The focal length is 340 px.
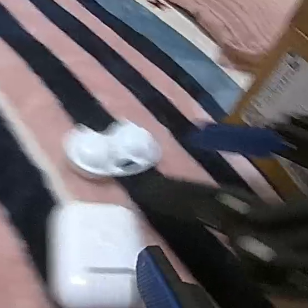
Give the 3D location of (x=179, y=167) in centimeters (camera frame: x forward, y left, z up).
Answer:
(22.7, -1.7, -0.9)

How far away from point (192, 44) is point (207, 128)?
0.203 metres

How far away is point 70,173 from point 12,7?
0.668 ft

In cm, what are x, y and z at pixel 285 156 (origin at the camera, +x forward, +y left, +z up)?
(20.2, -8.3, -0.1)

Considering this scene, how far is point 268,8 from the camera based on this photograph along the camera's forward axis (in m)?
0.413

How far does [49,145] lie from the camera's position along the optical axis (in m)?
0.185

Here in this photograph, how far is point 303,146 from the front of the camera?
19.1 cm

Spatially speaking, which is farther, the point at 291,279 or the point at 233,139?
the point at 233,139

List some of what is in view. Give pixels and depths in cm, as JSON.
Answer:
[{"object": "white earbud case", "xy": [95, 257], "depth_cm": 13.9}]

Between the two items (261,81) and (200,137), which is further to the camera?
(261,81)

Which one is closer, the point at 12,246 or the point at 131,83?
the point at 12,246

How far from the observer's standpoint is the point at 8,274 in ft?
0.412

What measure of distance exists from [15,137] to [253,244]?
13.4cm

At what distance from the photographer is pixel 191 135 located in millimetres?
260

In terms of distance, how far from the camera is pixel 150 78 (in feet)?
0.957

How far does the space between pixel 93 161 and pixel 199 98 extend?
15.2cm

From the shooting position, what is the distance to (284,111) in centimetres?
24.6

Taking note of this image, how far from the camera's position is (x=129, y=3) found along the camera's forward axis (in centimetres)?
40.9
